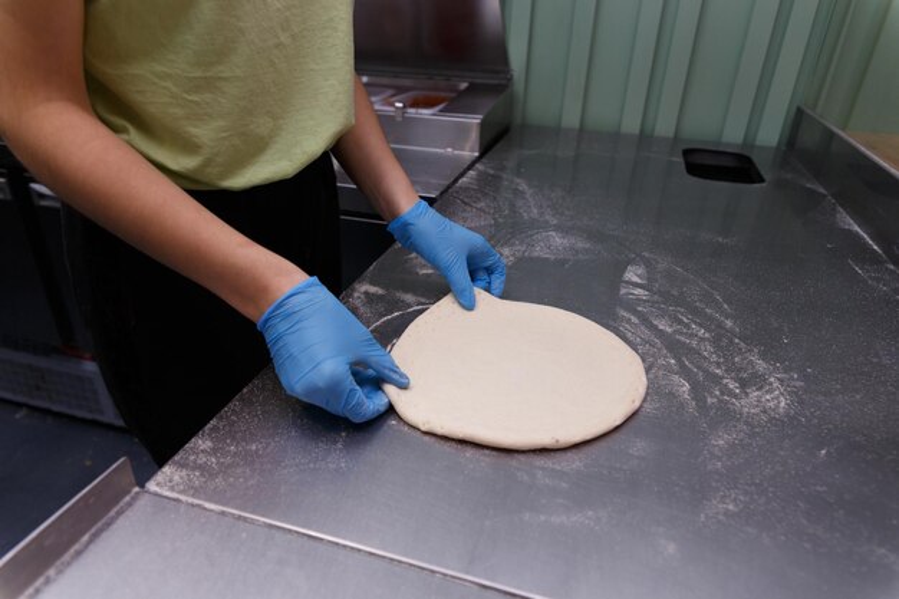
Question: Give your best guess for how wide the blue latex glove near (328,354) is. In inches, please. No need to be exact. Reply in plain English.
Answer: Close to 4 inches.

Question: The flattened dough near (514,374): how long? In inches, please. No need to be exact. Reply in plain English.
Answer: Roughly 11 inches at its longest.

Question: From the blue latex glove near (328,354), how far is the flattened dough near (514,374)? In inches, please. No need to be exact. Reply in plain English.
Answer: Estimated: 8 inches.

